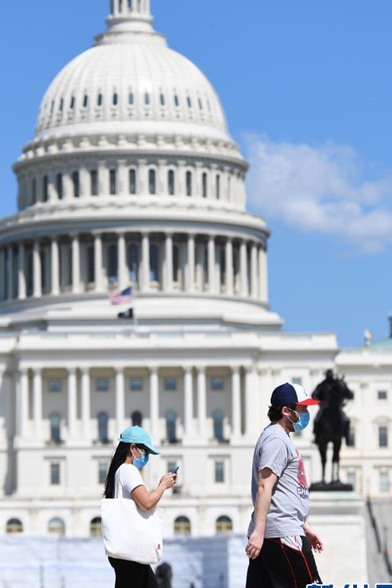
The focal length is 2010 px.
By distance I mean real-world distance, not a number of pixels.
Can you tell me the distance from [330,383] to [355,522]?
21.2ft

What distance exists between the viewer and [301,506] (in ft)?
83.2

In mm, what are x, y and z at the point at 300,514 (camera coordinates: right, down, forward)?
(1311, 2776, 25314)

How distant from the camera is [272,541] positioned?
82.7ft

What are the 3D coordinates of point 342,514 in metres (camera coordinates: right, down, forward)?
(4.17, 6.26, 57.09)

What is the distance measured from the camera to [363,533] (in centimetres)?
5743

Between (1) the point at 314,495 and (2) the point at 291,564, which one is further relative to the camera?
(1) the point at 314,495

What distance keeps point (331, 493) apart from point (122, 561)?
1264 inches

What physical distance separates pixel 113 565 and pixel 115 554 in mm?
515

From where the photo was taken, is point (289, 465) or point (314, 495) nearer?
point (289, 465)

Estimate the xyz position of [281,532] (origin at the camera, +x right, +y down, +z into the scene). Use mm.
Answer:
(1067, 2991, 25188)

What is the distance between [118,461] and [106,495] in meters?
0.49

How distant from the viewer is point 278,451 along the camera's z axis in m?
25.1

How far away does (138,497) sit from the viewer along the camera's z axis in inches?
1010

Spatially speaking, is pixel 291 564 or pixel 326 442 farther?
pixel 326 442

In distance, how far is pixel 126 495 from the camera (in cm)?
2594

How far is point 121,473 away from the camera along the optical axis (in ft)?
85.3

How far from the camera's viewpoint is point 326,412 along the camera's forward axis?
61.0 metres

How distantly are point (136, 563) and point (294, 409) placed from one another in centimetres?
289

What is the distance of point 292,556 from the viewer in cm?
2523

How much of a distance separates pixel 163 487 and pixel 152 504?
0.53 metres
